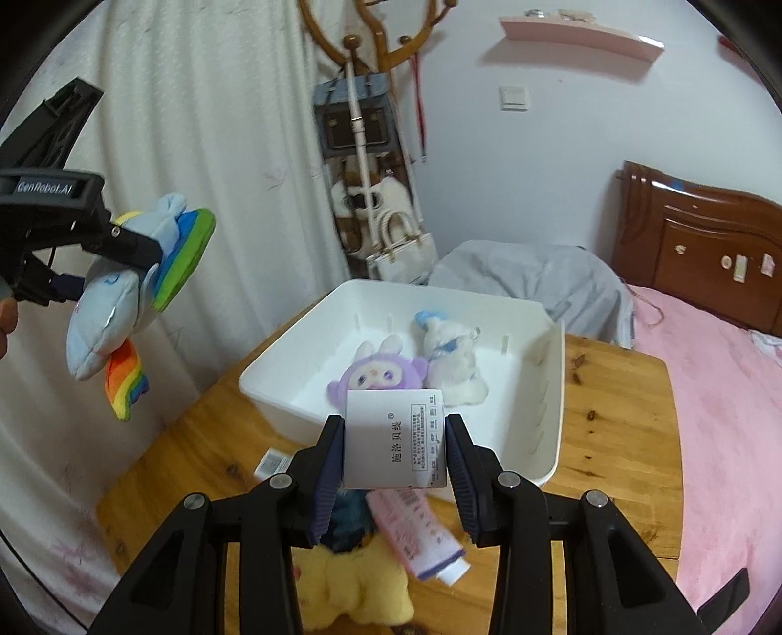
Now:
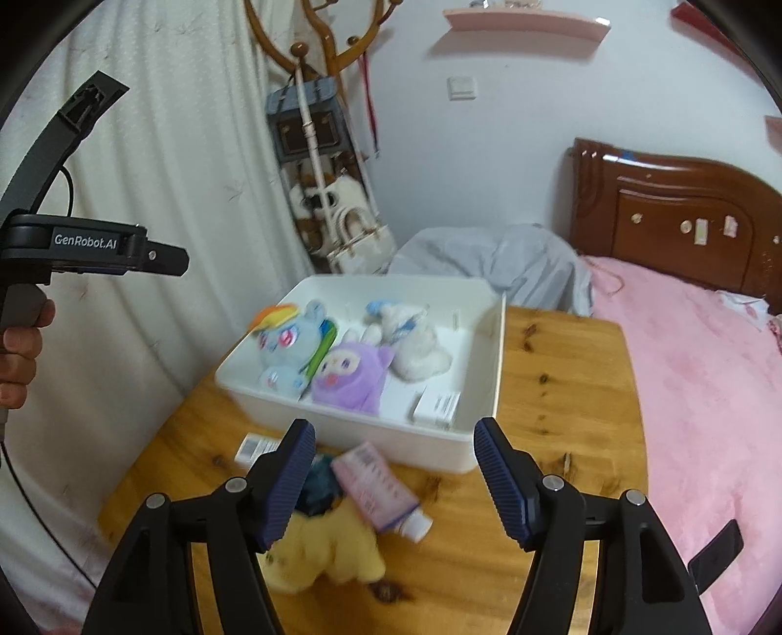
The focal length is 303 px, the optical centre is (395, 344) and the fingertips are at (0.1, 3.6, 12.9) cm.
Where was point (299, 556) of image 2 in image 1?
[322, 596]
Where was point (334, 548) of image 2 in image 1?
[363, 591]
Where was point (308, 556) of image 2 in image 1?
[332, 597]
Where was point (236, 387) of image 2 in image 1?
[261, 393]
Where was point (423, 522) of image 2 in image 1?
[461, 567]
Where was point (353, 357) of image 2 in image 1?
[396, 370]
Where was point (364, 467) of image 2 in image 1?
[405, 506]
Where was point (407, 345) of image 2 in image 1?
[441, 366]
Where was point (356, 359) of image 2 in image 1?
[399, 372]
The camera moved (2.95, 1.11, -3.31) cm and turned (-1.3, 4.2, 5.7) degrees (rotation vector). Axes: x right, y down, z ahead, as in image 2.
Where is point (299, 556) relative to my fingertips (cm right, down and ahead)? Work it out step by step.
Match in image 1: (322, 596)
Lens distortion: too large to triangulate
Depth ≈ 18.3 cm
Right of the camera ≈ -7.5 cm
Down from the camera ≈ 16.4 cm
From the fingertips = (right, down, depth) − fingertips = (-7.5, 16.4, 18.3) − (0.1, 3.6, 12.9) = (-7.6, 12.8, 5.4) cm
Is that point where the fingertips would close? no
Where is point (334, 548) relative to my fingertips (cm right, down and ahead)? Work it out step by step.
Match in image 1: (363, 591)
Lens distortion: too large to triangulate
Depth ≈ 18.8 cm
Right of the camera ≈ -4.6 cm
Down from the camera ≈ 15.4 cm
From the fingertips = (right, down, depth) − fingertips = (-4.6, 15.4, 18.8) − (0.1, 3.6, 12.9) = (-4.7, 11.8, 5.9) cm
Is that point where the fingertips would close? no
